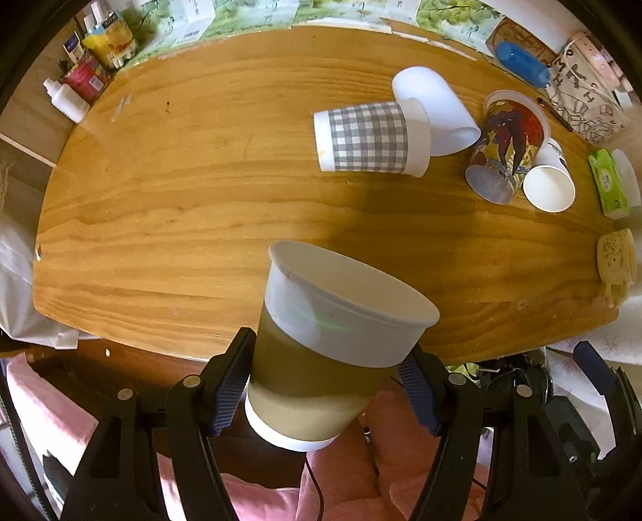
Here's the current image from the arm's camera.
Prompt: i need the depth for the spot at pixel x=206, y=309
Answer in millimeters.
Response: It's about 194 millimeters away.

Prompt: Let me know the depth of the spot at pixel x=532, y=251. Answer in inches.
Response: The camera is 8.2 inches from the spot at pixel x=532, y=251.

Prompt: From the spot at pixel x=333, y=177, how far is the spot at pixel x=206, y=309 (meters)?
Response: Close to 0.160 meters.

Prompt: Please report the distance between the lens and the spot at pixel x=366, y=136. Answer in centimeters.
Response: 15.5 centimeters, roughly.

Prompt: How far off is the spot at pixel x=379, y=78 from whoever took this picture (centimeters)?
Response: I'd estimate 22.5 centimeters.

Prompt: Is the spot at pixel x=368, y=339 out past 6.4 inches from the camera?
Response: no

